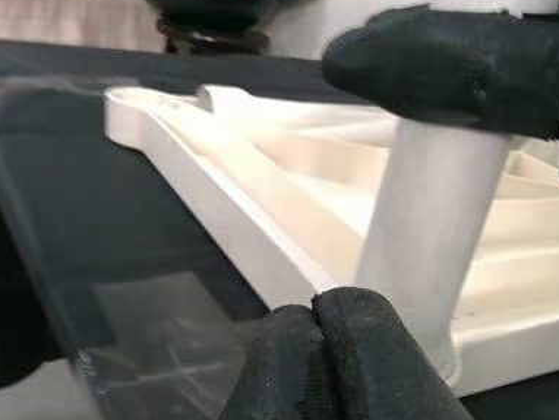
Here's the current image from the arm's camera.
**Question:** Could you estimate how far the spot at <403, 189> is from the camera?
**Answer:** 19.3 cm

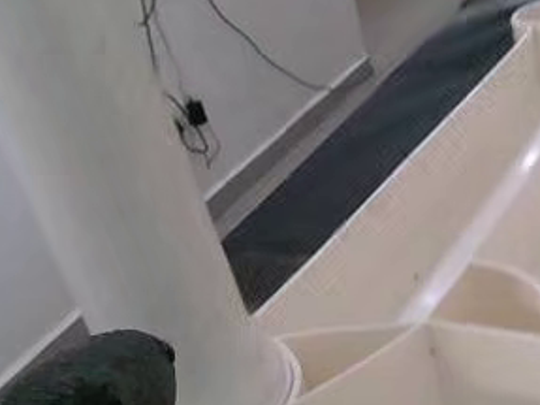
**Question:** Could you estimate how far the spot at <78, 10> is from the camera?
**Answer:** 18.3 cm

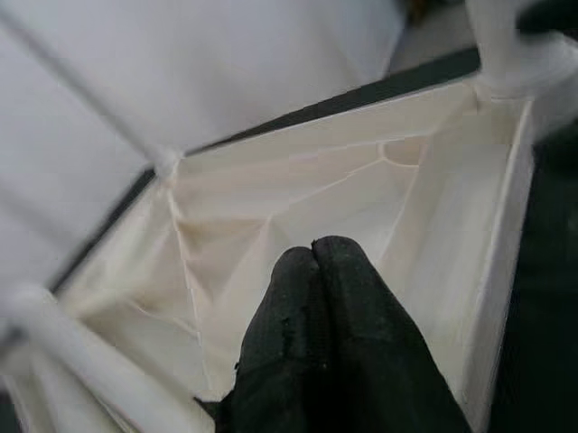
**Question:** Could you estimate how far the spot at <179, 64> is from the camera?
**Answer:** 83.3 cm

